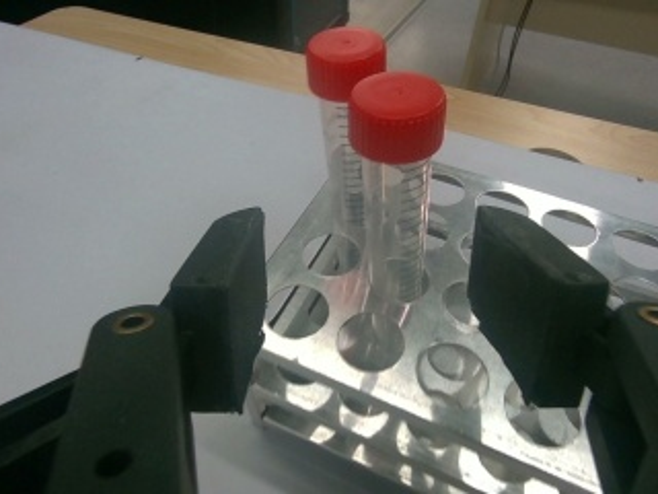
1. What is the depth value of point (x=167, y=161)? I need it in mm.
293 mm.
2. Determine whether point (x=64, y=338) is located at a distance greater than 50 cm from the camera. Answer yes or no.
No
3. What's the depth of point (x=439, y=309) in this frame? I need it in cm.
13.0 cm from the camera.
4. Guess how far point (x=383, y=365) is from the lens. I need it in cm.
The camera is 12.0 cm from point (x=383, y=365).
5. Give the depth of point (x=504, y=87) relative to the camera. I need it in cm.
The depth is 156.6 cm.
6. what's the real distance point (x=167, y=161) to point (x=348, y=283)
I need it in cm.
The distance is about 20.3 cm.
